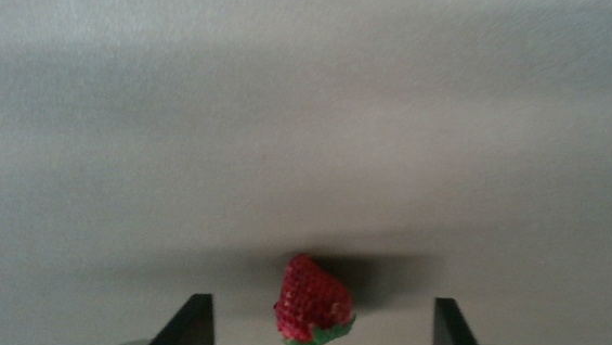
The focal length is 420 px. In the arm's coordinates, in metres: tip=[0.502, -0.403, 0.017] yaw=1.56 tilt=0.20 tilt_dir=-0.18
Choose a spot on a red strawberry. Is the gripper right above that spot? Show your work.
Red strawberry: at (314, 305)
Where the gripper would land: (323, 325)
Offset right in the picture ~ -0.003 m
Offset up in the picture ~ 0.009 m
Picture right, in the arm's axes = (cos(yaw), sin(yaw)) = (cos(1.56), sin(1.56)) = (0.011, 1.000)
Picture up, in the arm's axes = (-sin(yaw), cos(yaw)) = (-1.000, 0.011)
Move = offset right * picture right + offset up * picture up = -0.003 * (0.011, 1.000) + 0.009 * (-1.000, 0.011) = (-0.009, -0.003) m
New position = tip + move = (0.502, -0.403) + (-0.009, -0.003) = (0.493, -0.406) m
Length of the move = sqrt((-0.009)**2 + (-0.003)**2) = 0.009 m
Lined up (within 0.02 m)? 0.009 < 0.02, so yes
